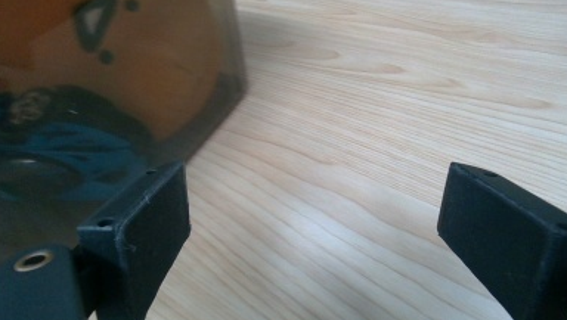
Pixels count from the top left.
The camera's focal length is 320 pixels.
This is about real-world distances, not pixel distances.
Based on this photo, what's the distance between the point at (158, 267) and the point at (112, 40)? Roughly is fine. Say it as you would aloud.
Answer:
eleven centimetres
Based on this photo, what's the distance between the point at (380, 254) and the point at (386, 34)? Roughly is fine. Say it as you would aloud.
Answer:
eighteen centimetres
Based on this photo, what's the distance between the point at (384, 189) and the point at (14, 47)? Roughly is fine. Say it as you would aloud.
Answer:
sixteen centimetres
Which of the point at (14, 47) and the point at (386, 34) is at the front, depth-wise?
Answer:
the point at (14, 47)
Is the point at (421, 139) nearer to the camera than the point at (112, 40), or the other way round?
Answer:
the point at (112, 40)
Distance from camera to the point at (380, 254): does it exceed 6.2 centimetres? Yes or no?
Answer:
yes
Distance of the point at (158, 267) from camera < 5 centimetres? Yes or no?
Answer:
no
